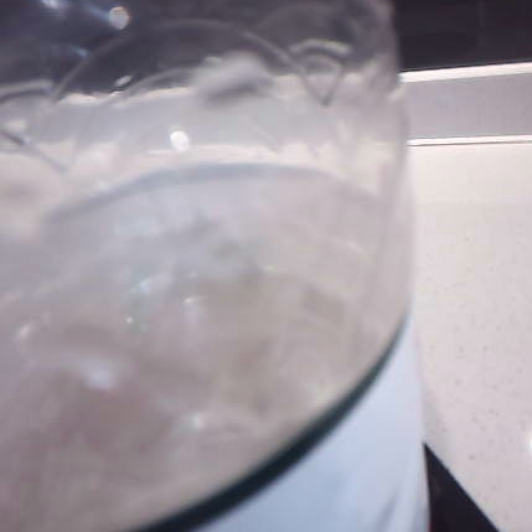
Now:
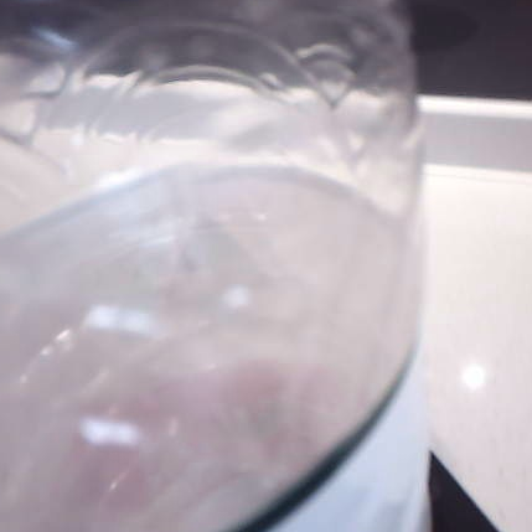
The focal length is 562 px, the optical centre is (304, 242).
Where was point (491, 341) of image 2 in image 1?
[472, 259]
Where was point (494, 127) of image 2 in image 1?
[483, 96]
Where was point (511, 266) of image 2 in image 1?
[500, 205]
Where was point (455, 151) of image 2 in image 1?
[450, 126]
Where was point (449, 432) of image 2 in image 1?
[419, 324]
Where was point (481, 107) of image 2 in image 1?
[470, 79]
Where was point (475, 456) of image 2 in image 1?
[443, 340]
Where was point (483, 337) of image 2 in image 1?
[463, 256]
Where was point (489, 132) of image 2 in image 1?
[479, 101]
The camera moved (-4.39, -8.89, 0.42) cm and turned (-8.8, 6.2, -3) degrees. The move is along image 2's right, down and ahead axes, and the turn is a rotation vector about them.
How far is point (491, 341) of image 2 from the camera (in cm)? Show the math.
Match in image 1: (472, 259)
Lens distortion: small
Corrected for the turn = (472, 259) rotated by (8.8, -6.2, 3) degrees = (409, 180)
Disparity in y = 180 - 341 = -161 px
Pixels from centre = 180 - 242 = -62 px
Depth = (focal length * move down - pixels from centre * move ahead) / disparity = (562 * (-8.89) - (-62) * 0.42) / (-161) = (-4996.18 - (-26.04)) / (-161) = -4970.14 / (-161) = 30.9 cm
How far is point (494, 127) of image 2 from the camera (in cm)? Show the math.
Match in image 1: (483, 96)
Lens distortion: small
Corrected for the turn = (483, 96) rotated by (8.8, -6.2, 3) degrees = (435, 14)
Disparity in y = 14 - 127 = -113 px
Pixels from centre = 14 - 242 = -228 px
Depth = (focal length * move down - pixels from centre * move ahead) / disparity = (562 * (-8.89) - (-228) * 0.42) / (-113) = (-4996.18 - (-95.76)) / (-113) = -4900.42 / (-113) = 43.4 cm
